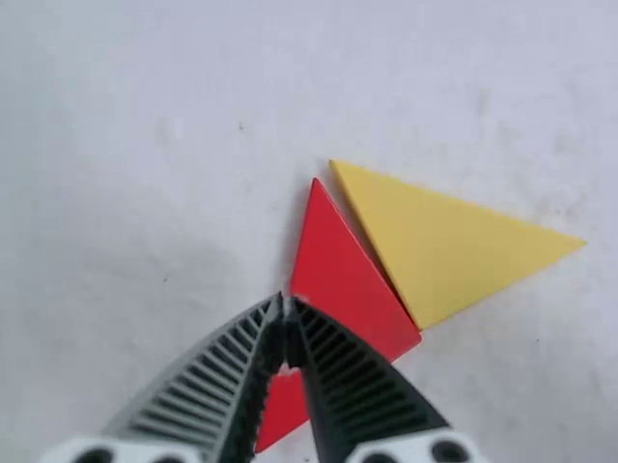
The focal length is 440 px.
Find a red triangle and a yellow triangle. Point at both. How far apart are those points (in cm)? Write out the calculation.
Red triangle: pixel (335, 277), depth ≈ 15.0 cm
Yellow triangle: pixel (449, 251), depth ≈ 15.0 cm
Difference across the image ≈ 4.0 cm
Depth difference = 15.0 - 15.0 = 0.0 cm
Distance = sqrt(difference across the image^2 + depth difference^2) = sqrt(4.0^2 + 0.0^2) = 4.0 cm
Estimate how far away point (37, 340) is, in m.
0.15
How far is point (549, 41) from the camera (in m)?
0.17
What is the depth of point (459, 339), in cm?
15.8
